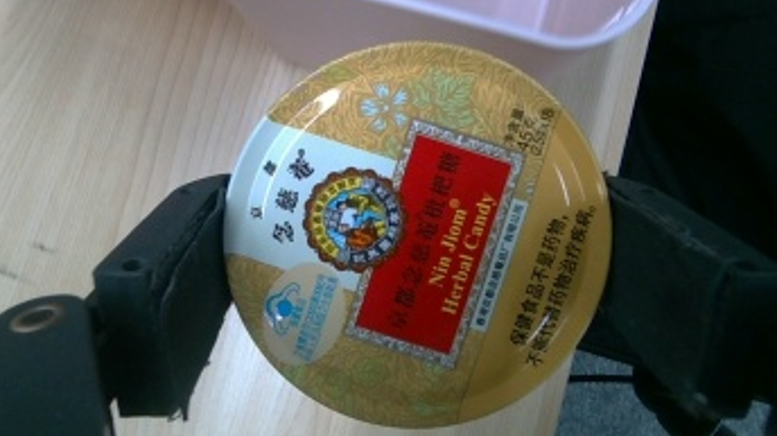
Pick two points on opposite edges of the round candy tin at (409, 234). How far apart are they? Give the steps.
Physical size ≈ 6.6 cm
Edge pixels: (227, 234), (608, 234)
Size in pixels = 608 − 227 = 381 px
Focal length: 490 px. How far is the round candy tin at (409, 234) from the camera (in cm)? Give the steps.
Depth = focal length × physical size ÷ size in pixels = 490 × 6.6 ÷ 381 = 8.5 cm
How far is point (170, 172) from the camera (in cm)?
27.7
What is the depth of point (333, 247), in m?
0.084
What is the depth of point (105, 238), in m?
0.277
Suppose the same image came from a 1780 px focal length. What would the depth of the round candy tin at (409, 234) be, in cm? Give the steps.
Depth = focal length × physical size ÷ size in pixels = 1780 × 6.6 ÷ 381 = 30.8 cm
